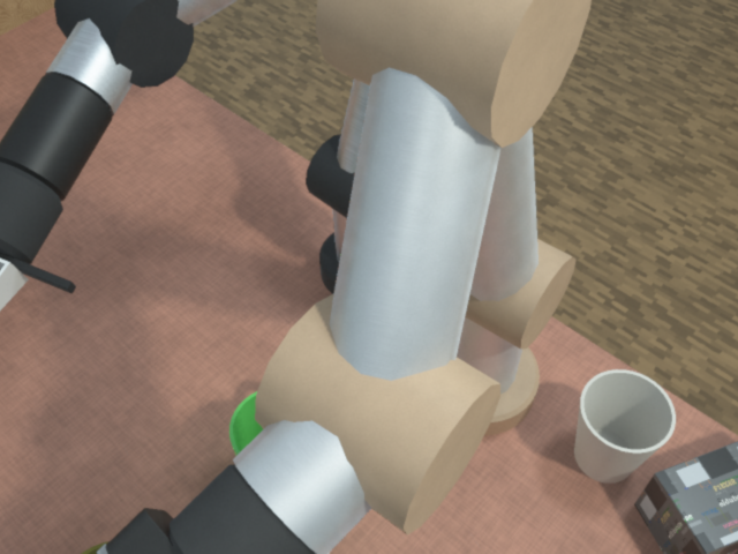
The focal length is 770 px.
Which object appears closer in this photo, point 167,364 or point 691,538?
point 691,538

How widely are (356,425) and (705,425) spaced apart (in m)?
0.528

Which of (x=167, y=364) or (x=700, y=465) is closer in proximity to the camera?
(x=700, y=465)

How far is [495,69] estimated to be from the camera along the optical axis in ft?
1.002

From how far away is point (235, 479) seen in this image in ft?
1.194

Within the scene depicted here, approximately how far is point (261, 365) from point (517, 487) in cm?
28.5

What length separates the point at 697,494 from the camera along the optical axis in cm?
64.1

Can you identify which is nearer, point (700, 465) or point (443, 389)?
point (443, 389)

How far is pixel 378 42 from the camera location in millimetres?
333

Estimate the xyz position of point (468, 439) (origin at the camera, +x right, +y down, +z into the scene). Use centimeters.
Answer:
(5.0, 8.1, 38.5)

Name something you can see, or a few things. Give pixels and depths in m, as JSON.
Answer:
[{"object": "cup", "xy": [622, 423], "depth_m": 0.735}, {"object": "box", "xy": [737, 496], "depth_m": 0.639}]

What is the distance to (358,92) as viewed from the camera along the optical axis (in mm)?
694

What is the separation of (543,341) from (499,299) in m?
0.242

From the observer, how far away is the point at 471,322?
2.148 feet

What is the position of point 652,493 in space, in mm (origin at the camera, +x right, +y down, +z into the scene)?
(244, 187, 669)

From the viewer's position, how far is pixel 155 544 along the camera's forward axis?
36.1 cm

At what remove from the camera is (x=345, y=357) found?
1.200 feet

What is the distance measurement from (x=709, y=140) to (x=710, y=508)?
5.561 ft
